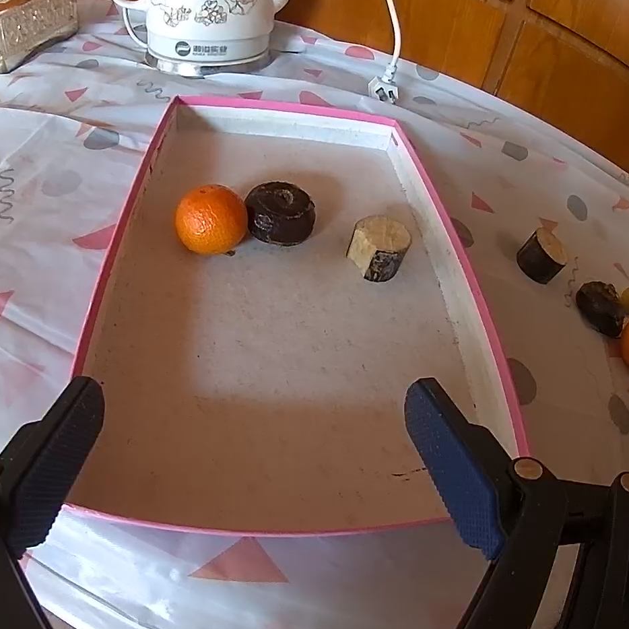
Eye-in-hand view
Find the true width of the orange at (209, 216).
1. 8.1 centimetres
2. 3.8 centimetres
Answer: 2.
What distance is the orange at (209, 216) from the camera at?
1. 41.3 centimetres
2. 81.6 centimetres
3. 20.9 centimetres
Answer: 3.
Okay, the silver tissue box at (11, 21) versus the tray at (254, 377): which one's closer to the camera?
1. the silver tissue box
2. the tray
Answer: 2.
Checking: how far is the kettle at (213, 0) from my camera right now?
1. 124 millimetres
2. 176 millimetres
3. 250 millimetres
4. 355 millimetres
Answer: 4.
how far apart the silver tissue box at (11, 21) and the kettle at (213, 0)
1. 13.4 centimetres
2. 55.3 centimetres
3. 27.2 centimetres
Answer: 3.
